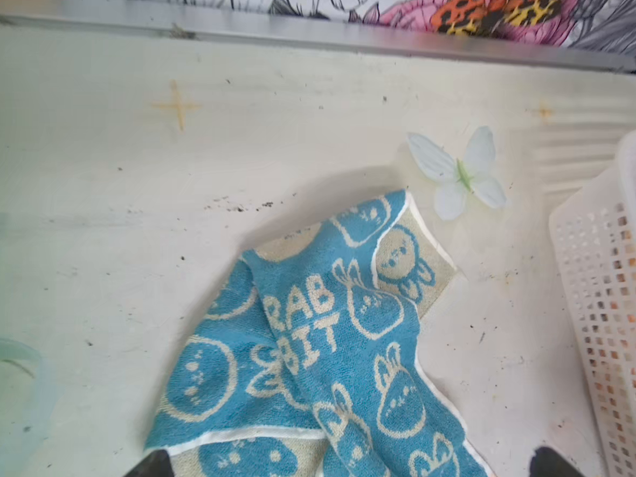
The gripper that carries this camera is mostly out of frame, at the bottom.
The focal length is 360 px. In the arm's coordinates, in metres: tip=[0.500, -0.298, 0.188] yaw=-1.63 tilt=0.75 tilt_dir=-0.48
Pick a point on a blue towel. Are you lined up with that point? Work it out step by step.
Blue towel: at (382, 401)
Going straight down, the gripper lands at: (262, 396)
Gap right in the image ~ 0.083 m
Gap up in the image ~ -0.006 m
Image right, in the arm's axes = (cos(yaw), sin(yaw)) = (cos(-1.63), sin(-1.63)) = (-0.059, -0.998)
Image up, in the arm's axes = (-sin(yaw), cos(yaw)) = (0.998, -0.059)
Move = gap right * image right + gap up * image up = 0.083 * (-0.059, -0.998) + (-0.006) * (0.998, -0.059) = (-0.011, -0.082) m
New position = tip + move = (0.500, -0.298) + (-0.011, -0.082) = (0.489, -0.380) m
Length of the move = sqrt((-0.011)**2 + (-0.082)**2) = 0.083 m
Lined up (within 0.02 m)? 0.083 >= 0.02, so no
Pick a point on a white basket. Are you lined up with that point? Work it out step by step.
White basket: at (634, 300)
Going straight down, the gripper lands at: (262, 396)
Gap right in the image ~ 0.277 m
Gap up in the image ~ 0.062 m
Image right, in the arm's axes = (cos(yaw), sin(yaw)) = (cos(-1.63), sin(-1.63)) = (-0.059, -0.998)
Image up, in the arm's axes = (-sin(yaw), cos(yaw)) = (0.998, -0.059)
Move = gap right * image right + gap up * image up = 0.277 * (-0.059, -0.998) + 0.062 * (0.998, -0.059) = (0.046, -0.280) m
New position = tip + move = (0.500, -0.298) + (0.046, -0.280) = (0.546, -0.578) m
Length of the move = sqrt(0.046**2 + (-0.280)**2) = 0.284 m
Lined up (within 0.02 m)? 0.284 >= 0.02, so no
